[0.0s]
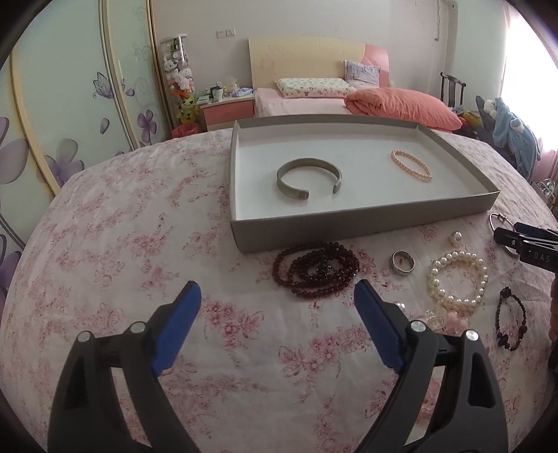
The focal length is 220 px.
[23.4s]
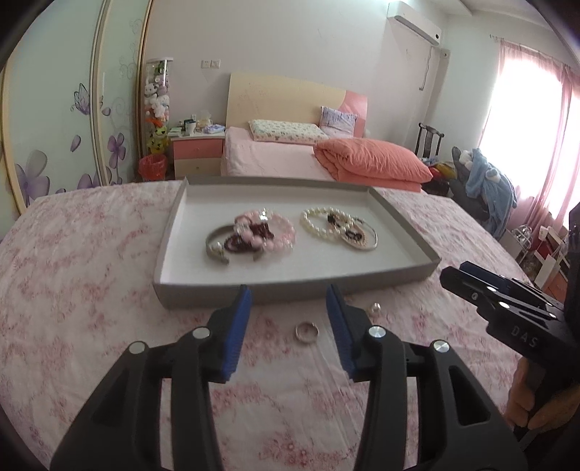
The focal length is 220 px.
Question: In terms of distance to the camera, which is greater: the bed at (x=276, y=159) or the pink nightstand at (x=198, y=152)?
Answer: the pink nightstand

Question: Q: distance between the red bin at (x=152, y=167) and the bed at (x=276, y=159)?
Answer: 104.9 cm

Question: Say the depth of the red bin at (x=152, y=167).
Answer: 152.0 cm

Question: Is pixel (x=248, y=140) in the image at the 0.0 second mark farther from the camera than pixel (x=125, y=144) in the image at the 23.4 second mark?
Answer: no

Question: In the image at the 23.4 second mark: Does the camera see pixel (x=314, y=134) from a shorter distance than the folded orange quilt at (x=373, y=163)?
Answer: no

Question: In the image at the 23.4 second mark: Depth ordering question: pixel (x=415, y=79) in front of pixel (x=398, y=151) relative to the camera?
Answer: no

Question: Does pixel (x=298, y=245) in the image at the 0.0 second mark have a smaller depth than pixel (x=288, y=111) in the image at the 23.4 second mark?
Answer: yes

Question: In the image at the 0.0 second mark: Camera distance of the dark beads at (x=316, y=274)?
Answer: 14.8 cm

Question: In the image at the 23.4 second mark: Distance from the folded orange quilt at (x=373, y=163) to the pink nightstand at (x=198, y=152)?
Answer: 139.5 cm

